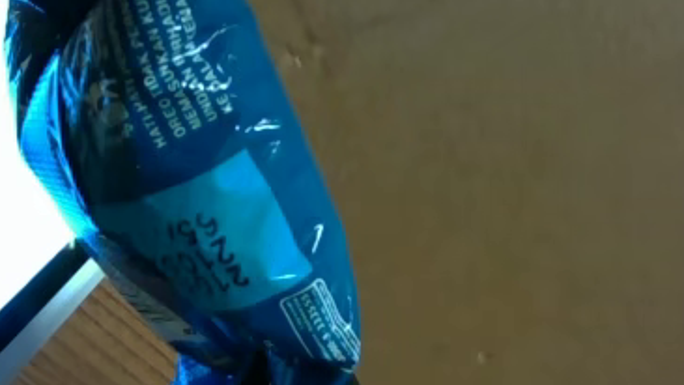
Input: In terms of depth, which comes first from the camera: the spot at [171, 313] or the spot at [419, 17]? Format: JSON
Output: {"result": "spot at [171, 313]"}
Input: In terms of depth, which comes first from the camera: the spot at [258, 311] or the spot at [658, 57]? Format: JSON
Output: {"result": "spot at [258, 311]"}
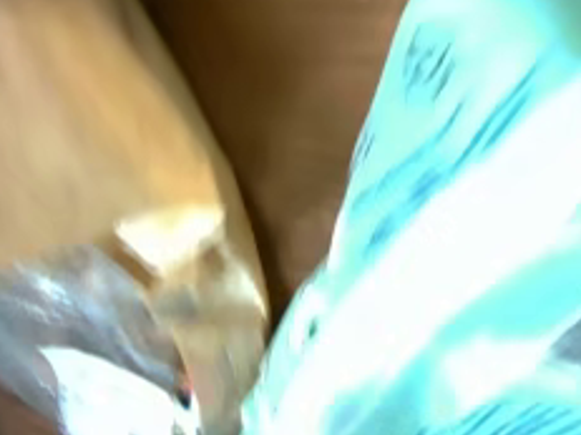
Input: In terms of depth, which comes first from the camera: the spot at [64, 69] or the spot at [144, 375]? Format: JSON
Output: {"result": "spot at [64, 69]"}
Input: In terms of depth, which comes first from the camera: the spot at [280, 129] or the spot at [3, 106]? Format: JSON
Output: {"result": "spot at [3, 106]"}
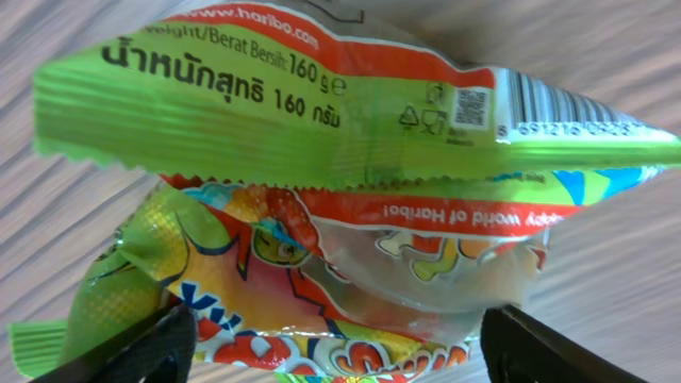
Input: In terms of depth, which comes first from the camera: the spot at [400, 243] or the spot at [634, 200]? Format: JSON
Output: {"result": "spot at [400, 243]"}
Input: In terms of depth, which comes first from the camera: the spot at [636, 353] or the spot at [347, 159]? Format: JSON
Output: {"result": "spot at [347, 159]"}
